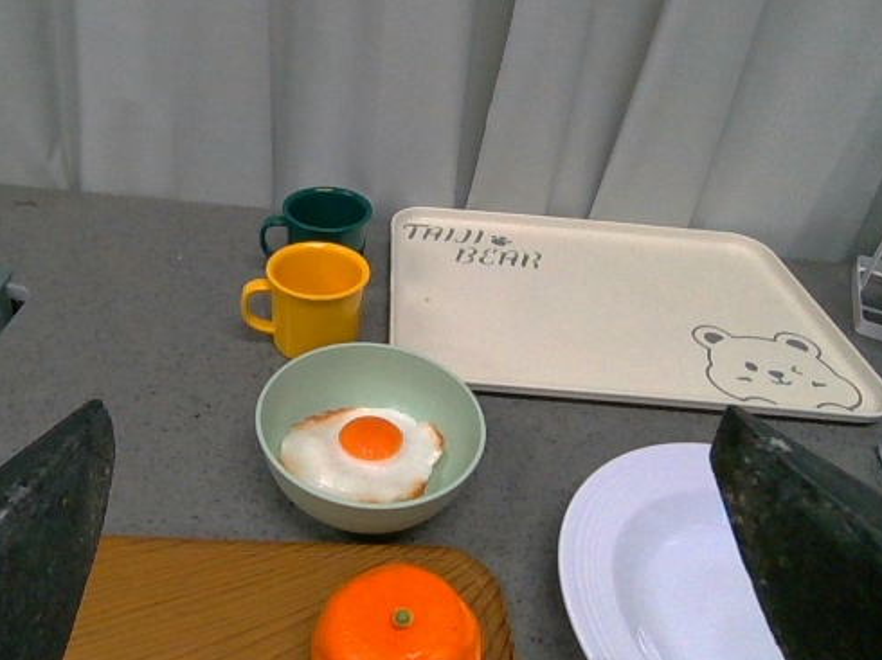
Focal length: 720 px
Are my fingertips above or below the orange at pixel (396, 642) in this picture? above
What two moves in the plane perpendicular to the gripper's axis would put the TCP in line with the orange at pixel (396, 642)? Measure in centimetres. 1.3 right and 20.3 down
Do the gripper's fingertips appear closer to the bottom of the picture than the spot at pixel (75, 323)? yes
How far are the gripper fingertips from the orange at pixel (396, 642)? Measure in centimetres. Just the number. 22.8
